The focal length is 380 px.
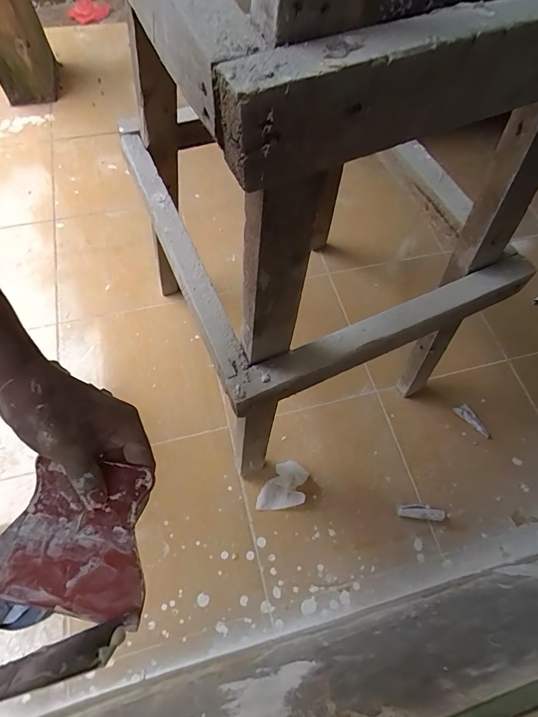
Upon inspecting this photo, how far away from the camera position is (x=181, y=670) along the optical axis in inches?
28.14

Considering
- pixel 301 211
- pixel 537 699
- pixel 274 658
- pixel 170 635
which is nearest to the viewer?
pixel 301 211

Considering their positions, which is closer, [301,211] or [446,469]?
[301,211]

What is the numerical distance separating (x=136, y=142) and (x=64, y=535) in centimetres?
62.7

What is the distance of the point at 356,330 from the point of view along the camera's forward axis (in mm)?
521

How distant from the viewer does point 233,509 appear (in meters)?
0.859

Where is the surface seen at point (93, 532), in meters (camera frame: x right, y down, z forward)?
(-0.129, 0.128, 0.277)

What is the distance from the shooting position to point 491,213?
48.3 centimetres

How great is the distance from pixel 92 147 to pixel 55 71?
430 millimetres

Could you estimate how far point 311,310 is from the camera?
1.263 m

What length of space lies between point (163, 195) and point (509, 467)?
3.218 ft

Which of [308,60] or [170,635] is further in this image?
[170,635]

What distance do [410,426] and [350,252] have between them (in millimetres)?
565

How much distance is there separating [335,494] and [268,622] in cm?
29.4

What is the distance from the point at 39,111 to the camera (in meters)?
1.349

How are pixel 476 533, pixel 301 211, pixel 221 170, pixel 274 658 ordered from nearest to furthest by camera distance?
1. pixel 301 211
2. pixel 274 658
3. pixel 476 533
4. pixel 221 170

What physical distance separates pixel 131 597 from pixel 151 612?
2.044 feet

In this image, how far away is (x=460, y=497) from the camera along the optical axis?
887mm

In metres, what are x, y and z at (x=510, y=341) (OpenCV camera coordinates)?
(0.758, -0.052, 1.181)

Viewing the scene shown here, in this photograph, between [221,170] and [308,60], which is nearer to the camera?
[308,60]

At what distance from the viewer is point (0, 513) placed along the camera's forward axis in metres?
0.839

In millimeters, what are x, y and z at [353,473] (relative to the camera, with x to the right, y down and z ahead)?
(205, 278, 910)

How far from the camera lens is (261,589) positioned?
79.3 centimetres
